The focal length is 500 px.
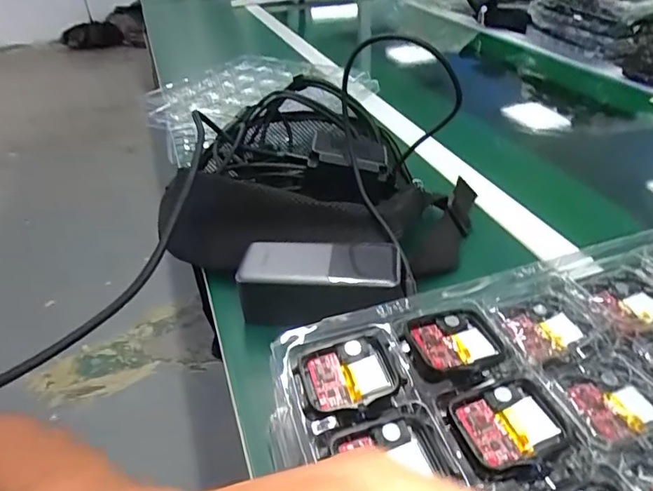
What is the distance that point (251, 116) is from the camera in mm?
559

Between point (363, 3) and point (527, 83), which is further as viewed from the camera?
point (363, 3)

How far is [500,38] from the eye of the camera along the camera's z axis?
1096 millimetres

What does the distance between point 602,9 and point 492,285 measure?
83.7 centimetres

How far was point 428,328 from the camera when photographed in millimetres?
259

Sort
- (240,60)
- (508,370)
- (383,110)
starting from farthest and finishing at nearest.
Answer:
(240,60) → (383,110) → (508,370)

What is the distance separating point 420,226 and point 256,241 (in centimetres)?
16.1

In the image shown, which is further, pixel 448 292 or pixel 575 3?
pixel 575 3

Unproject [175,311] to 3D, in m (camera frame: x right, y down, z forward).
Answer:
(-0.434, 0.188, 1.440)

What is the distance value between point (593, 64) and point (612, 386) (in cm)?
85.7

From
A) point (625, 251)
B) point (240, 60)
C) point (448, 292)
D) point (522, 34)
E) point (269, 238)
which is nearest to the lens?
point (448, 292)

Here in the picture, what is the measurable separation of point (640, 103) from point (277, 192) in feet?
2.647

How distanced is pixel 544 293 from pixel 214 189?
0.301 m

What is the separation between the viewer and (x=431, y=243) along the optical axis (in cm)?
47.9

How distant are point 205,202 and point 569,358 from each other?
33.4 centimetres

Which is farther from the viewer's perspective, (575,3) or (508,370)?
(575,3)

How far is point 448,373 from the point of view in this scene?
23.4cm

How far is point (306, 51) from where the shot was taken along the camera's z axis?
48.52 inches

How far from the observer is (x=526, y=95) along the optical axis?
111.4 centimetres

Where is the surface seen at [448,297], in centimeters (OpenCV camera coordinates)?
(6.6, 2.8, 27.1)

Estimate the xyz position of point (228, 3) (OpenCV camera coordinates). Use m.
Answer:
(-0.264, -0.654, 1.353)

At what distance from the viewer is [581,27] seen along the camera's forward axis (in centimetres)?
93.6

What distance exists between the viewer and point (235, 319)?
452mm
